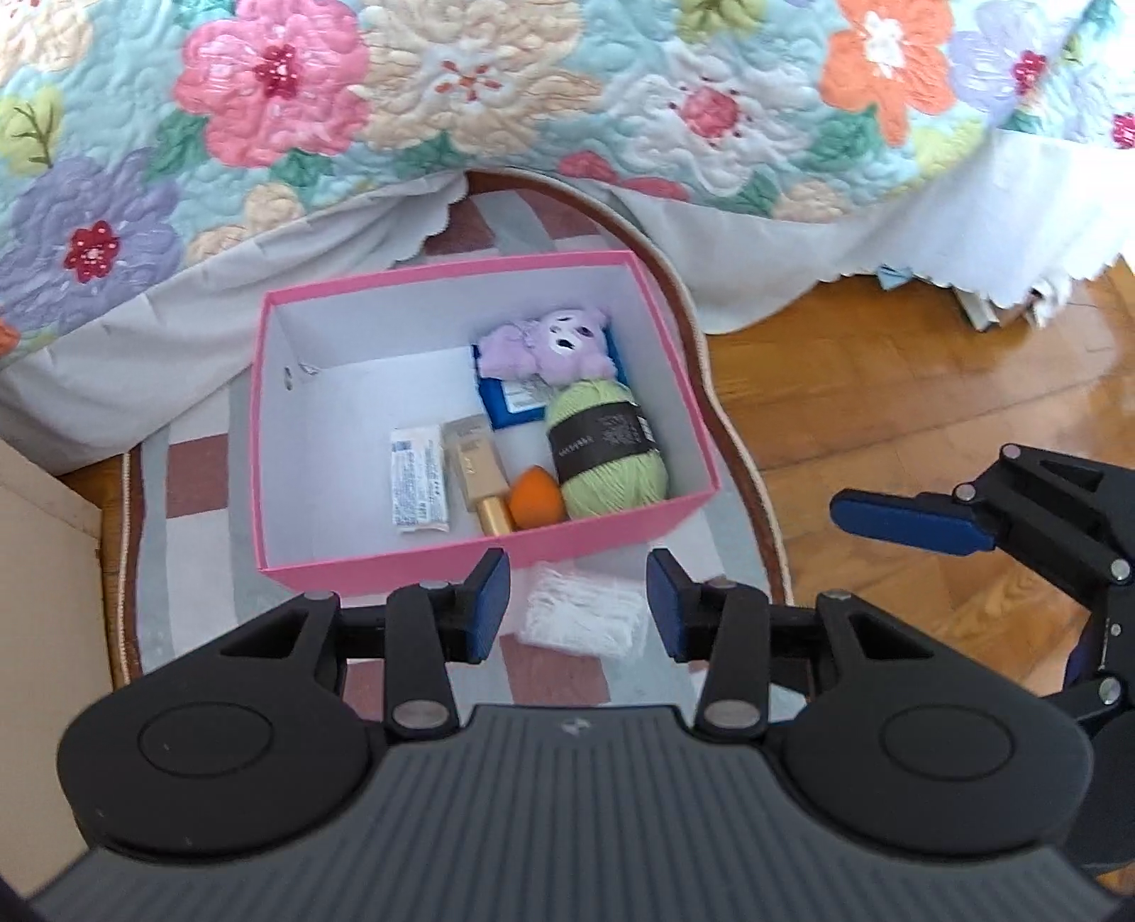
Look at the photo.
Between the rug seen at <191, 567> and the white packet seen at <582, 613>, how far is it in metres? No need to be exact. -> 0.32 meters.
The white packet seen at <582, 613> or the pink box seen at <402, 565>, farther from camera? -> The white packet.
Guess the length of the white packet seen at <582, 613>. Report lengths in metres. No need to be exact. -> 0.09 meters.
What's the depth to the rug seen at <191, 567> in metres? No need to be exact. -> 0.34 meters.
